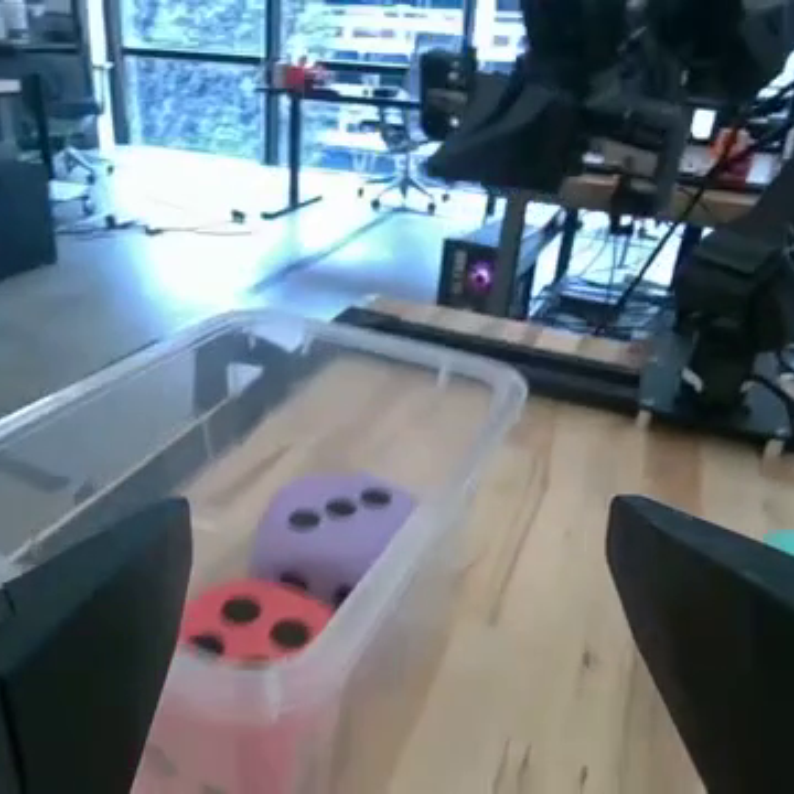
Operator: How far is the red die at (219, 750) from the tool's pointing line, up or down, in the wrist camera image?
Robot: 5.1in down in the tool frame.
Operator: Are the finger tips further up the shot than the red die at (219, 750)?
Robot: Yes.
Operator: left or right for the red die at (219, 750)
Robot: Hmm, left.
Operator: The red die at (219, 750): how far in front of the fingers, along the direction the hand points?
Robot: About 3.2in.
